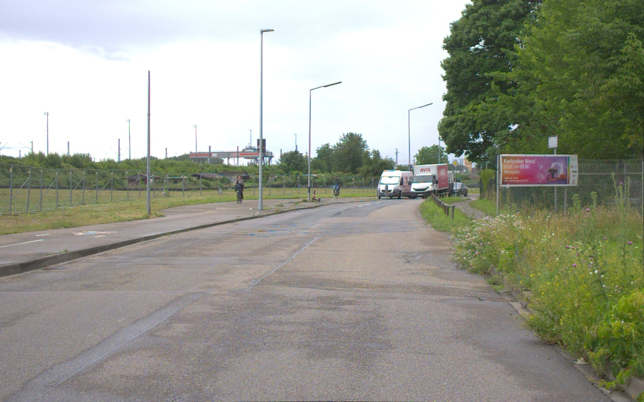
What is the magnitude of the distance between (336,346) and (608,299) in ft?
7.92

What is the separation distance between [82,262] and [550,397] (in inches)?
516

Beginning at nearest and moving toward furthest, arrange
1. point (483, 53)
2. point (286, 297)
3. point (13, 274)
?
point (286, 297) → point (13, 274) → point (483, 53)

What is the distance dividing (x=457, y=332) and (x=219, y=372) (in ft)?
11.3

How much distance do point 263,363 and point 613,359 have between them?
272 cm

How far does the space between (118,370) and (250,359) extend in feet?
3.97

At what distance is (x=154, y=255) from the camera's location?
2187 centimetres

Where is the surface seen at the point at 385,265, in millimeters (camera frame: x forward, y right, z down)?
(19482, 1116, 1149)

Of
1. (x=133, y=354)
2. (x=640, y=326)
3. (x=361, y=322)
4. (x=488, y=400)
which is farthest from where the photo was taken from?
(x=361, y=322)

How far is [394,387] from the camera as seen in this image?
325 inches

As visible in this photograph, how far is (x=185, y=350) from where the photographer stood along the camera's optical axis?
993cm

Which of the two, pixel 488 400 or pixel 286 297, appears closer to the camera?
pixel 488 400

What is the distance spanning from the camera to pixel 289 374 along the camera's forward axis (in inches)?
343

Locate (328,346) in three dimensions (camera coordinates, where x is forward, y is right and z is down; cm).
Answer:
(1022, 7, 133)

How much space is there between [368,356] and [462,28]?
6178 cm

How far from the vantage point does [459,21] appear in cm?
6907

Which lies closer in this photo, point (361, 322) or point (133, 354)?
point (133, 354)

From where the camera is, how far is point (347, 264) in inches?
773

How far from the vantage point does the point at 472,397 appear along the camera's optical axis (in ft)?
26.2

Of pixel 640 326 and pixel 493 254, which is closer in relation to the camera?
pixel 640 326

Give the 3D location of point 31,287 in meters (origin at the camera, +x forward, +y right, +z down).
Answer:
(15.53, -3.89, 1.22)

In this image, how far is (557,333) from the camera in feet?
35.2

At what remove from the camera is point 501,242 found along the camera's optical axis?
752 inches
